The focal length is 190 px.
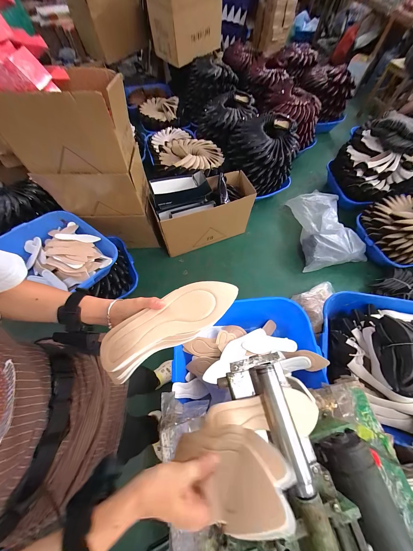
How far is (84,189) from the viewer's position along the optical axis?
3.534ft

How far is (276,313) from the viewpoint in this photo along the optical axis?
0.89 meters

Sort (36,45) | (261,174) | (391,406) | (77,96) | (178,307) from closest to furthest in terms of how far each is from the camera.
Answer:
(178,307) < (391,406) < (77,96) < (36,45) < (261,174)

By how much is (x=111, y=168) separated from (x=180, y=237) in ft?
1.92

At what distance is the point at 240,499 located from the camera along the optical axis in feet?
0.69

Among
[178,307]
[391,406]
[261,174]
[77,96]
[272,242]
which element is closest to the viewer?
[178,307]

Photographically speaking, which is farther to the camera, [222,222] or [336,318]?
[222,222]

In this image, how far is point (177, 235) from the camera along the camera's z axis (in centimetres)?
135.9

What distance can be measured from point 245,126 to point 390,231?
1.25 metres

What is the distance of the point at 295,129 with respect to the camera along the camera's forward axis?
53.87 inches

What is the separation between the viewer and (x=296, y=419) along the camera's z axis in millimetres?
358

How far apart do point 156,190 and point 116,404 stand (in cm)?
115.3

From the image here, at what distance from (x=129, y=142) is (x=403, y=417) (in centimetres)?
173.0

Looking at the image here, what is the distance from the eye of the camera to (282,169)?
1.45 meters

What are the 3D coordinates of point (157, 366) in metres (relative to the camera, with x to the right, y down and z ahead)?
(-0.308, 0.573, 1.179)

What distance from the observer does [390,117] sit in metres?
1.36

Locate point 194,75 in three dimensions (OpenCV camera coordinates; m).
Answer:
(-0.123, -2.047, 1.909)

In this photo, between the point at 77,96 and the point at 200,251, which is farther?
the point at 200,251

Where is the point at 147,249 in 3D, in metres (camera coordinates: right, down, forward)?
(-0.487, -0.217, 1.544)

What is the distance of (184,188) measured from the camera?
1236 mm

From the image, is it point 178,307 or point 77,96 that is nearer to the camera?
point 178,307

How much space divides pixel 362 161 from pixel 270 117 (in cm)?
82.7

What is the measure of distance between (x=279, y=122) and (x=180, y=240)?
1120 millimetres
